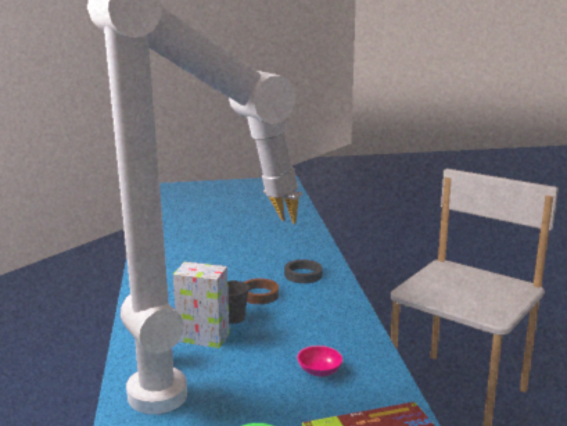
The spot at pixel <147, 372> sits 4 feet from the camera.
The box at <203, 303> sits 5 feet from the camera.
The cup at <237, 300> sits 5 feet from the camera.
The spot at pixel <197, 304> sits 5 feet from the camera.
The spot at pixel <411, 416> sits 4 feet from the camera.
